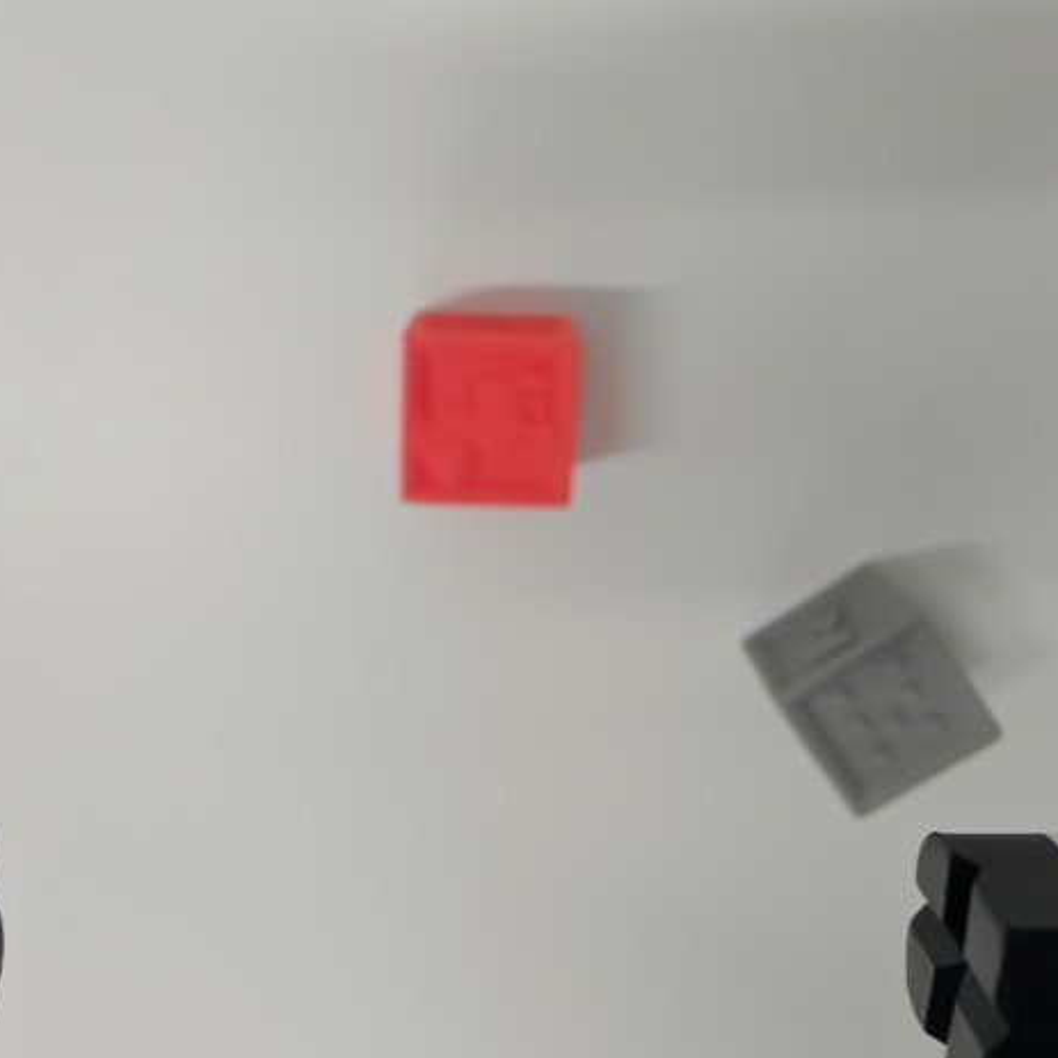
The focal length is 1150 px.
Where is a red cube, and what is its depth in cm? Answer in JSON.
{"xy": [490, 378], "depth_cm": 35.5}
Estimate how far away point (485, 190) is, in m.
0.386
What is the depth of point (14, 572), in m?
0.427
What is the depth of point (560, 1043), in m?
0.481
